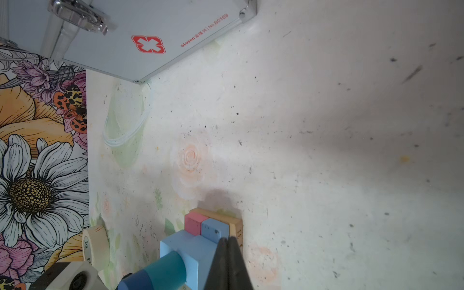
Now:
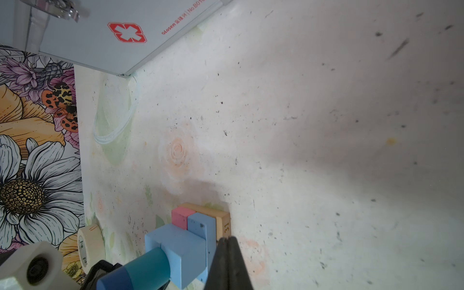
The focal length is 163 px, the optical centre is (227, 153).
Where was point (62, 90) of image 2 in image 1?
[73, 92]
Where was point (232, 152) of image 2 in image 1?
[246, 161]
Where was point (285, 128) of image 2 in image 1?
[300, 141]
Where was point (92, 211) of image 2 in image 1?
[98, 211]
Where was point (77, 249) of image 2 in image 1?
[81, 250]
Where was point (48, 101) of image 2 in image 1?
[59, 103]
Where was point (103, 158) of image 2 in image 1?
[112, 160]
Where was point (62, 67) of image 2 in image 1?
[74, 70]
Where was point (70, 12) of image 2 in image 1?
[100, 26]
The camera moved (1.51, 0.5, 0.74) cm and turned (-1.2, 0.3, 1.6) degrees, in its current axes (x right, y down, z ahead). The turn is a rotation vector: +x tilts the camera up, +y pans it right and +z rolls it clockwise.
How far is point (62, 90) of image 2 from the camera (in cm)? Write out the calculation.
Same point in image 1: (73, 92)
Lens distortion: small
Without the rotation = (73, 92) rotated by (1.2, -0.3, -1.6) degrees = (68, 92)
Shift in x = 68 − 62 = 6 px, too small to triangulate
Estimated depth ≈ 53.9 cm
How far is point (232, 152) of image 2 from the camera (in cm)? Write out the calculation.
Same point in image 1: (246, 161)
Lens distortion: small
Without the rotation = (246, 161) rotated by (1.2, -0.3, -1.6) degrees = (245, 157)
Shift in x = 245 − 232 = 13 px
Pixels from centre = 245 − 227 = 18 px
Depth = (focal length × move right − pixels from centre × move ahead) ÷ shift = (163 × 1.51 − 18 × 0.74) ÷ 13 = (246.13 − 13.32) ÷ 13 = 232.81 ÷ 13 = 17.9 cm
